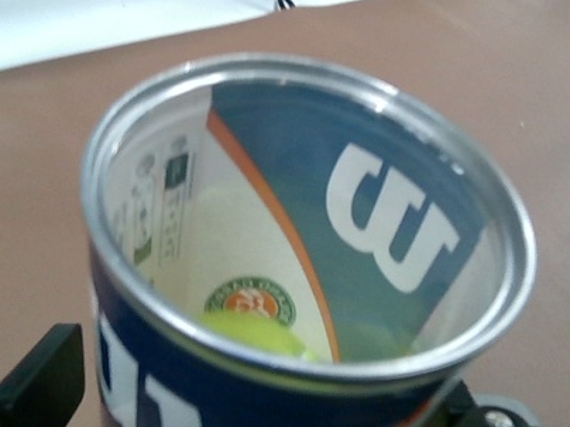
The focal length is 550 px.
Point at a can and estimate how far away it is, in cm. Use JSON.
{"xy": [302, 276], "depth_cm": 17.0}
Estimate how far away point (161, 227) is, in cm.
15.4
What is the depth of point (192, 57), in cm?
49.9
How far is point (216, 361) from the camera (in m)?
0.086
